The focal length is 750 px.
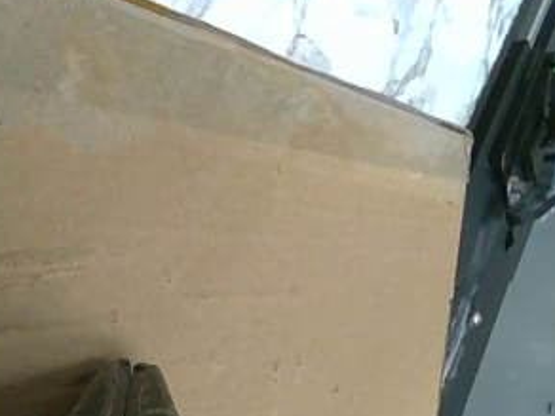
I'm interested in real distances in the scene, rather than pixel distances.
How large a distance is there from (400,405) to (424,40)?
21.9 centimetres

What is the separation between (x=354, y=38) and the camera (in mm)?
346

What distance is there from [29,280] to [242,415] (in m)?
0.079

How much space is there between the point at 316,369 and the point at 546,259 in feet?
1.670

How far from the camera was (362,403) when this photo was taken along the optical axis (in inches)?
9.40

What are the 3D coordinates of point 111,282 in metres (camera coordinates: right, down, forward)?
(-0.032, 0.014, 0.141)

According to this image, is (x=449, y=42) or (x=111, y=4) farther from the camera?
(x=449, y=42)

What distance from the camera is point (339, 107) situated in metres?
0.212

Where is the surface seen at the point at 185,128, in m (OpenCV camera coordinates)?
(-0.019, -0.016, 0.156)

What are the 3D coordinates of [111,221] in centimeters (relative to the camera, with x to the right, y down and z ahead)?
(-3.2, 0.2, 13.9)

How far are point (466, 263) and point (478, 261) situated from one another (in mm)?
20

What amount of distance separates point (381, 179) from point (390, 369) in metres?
0.065

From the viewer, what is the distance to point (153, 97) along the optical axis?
0.482ft

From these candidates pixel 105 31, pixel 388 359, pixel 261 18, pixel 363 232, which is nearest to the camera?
pixel 105 31

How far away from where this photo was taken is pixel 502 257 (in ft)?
1.849

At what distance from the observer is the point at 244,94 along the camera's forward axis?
0.175m

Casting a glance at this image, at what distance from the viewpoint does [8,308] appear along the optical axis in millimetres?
120

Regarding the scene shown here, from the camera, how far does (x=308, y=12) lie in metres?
0.312

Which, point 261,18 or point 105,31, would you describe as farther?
point 261,18

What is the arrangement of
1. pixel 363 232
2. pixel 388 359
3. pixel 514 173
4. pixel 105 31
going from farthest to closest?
pixel 514 173 → pixel 388 359 → pixel 363 232 → pixel 105 31

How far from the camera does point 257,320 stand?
185mm

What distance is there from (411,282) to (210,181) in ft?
0.375

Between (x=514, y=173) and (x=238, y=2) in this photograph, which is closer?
(x=238, y=2)
